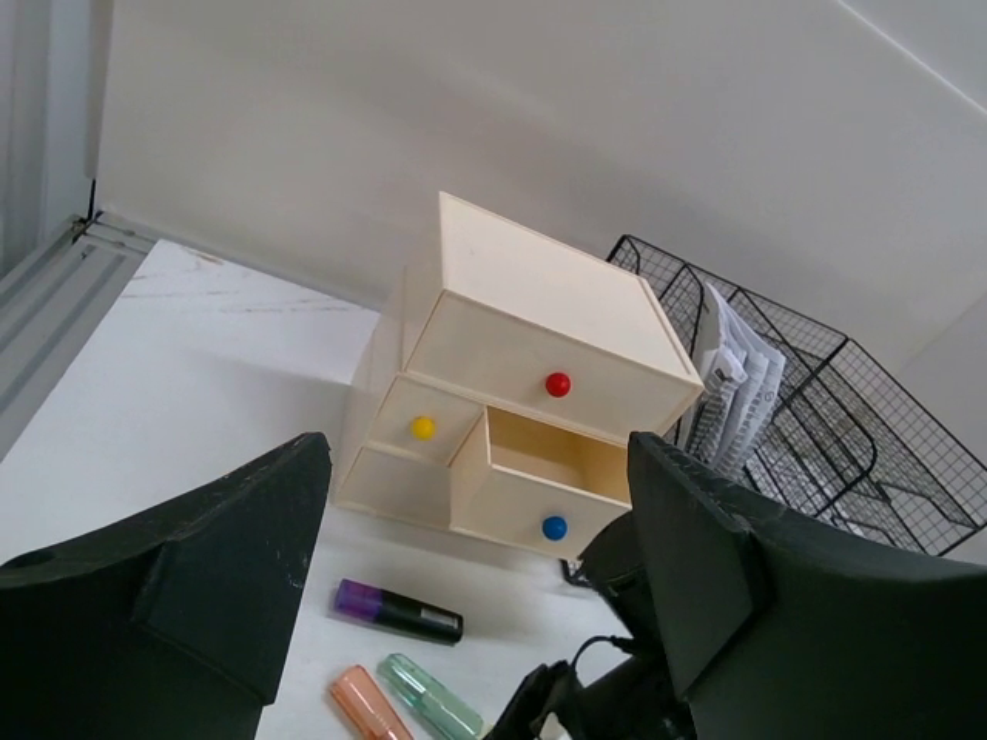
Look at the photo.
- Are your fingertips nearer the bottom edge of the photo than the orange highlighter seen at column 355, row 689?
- no
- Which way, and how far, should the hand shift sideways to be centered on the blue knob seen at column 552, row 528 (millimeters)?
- 48 millimeters to the right
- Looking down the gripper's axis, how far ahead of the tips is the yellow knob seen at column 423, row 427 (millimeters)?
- 186 millimeters
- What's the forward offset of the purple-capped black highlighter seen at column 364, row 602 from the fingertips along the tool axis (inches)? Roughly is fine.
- 3 inches
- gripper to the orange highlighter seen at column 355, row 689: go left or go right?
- left
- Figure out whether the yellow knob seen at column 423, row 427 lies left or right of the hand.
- left
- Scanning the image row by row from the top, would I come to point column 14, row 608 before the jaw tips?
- no
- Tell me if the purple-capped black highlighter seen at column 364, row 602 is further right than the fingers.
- no
